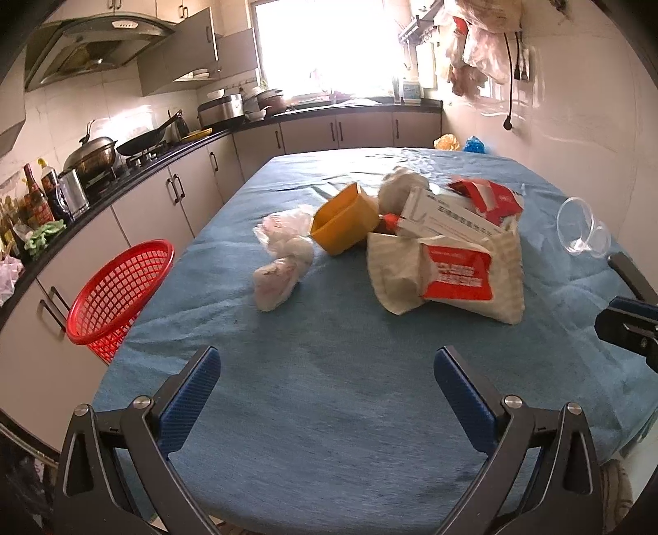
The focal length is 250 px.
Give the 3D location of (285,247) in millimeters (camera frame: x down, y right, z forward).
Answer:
(-21, -34, 205)

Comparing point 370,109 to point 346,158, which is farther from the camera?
point 370,109

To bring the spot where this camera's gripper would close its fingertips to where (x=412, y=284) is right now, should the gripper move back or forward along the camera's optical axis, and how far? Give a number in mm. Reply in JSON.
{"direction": "forward", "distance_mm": 38}

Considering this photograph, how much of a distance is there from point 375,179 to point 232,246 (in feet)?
0.873

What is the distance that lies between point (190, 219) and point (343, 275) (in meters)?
1.174

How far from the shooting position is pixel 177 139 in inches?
57.22

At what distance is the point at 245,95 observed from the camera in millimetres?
1607

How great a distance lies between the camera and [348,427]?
12.2cm

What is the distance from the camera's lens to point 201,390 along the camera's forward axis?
8.6 cm

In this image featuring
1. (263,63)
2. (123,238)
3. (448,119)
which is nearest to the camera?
(123,238)

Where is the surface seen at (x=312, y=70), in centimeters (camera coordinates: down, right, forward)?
(-151.4, -11.4, 143.9)

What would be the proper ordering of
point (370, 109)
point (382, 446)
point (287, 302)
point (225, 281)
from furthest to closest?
point (370, 109) > point (225, 281) > point (287, 302) > point (382, 446)

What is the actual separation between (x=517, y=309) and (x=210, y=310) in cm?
25.4

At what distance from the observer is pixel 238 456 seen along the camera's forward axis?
0.110m

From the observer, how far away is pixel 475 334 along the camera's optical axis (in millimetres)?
156

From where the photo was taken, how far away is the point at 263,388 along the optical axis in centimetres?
14.7

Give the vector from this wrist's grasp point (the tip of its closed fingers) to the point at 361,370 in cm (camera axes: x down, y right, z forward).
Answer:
(2.6, 2.2, 2.0)

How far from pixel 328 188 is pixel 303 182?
64 millimetres

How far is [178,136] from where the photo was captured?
1.427m

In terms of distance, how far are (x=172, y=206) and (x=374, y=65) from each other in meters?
1.860

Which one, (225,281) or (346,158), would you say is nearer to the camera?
(225,281)

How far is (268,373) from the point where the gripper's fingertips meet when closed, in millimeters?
56

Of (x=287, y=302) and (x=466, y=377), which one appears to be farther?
(x=287, y=302)

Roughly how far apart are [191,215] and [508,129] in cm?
146.3

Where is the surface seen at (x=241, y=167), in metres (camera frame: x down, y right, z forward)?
(-0.770, -0.630, 1.655)

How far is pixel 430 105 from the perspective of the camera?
1341 millimetres

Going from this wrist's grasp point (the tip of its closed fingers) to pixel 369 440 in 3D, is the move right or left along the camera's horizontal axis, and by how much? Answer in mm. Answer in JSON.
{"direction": "right", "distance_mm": 23}
